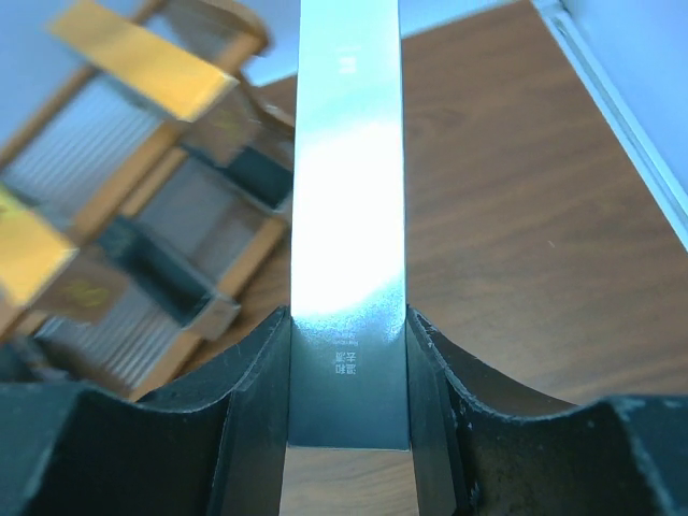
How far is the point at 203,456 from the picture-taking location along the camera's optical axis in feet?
0.185

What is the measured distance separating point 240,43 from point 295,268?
276 millimetres

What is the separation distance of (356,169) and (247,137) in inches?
6.72

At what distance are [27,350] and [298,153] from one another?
39.1 centimetres

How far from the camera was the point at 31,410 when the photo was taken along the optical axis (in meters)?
0.033

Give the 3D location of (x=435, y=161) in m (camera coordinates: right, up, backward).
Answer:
(0.087, 0.108, -0.444)

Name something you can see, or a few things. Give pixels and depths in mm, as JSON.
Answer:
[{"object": "brown table", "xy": [516, 215], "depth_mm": 404}]

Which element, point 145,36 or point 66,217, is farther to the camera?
point 66,217

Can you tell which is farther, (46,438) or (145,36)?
(145,36)

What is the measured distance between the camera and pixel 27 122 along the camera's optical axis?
35.6 cm

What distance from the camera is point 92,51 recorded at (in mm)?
297

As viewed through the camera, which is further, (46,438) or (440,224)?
(440,224)

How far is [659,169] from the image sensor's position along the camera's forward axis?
1.335 feet

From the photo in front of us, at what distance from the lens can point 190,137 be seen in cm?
28.1

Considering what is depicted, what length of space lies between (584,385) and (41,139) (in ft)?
1.622

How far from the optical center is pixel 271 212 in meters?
0.392

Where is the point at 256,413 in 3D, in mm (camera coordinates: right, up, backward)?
(-18, -28, -80)

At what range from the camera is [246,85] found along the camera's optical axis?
394 mm
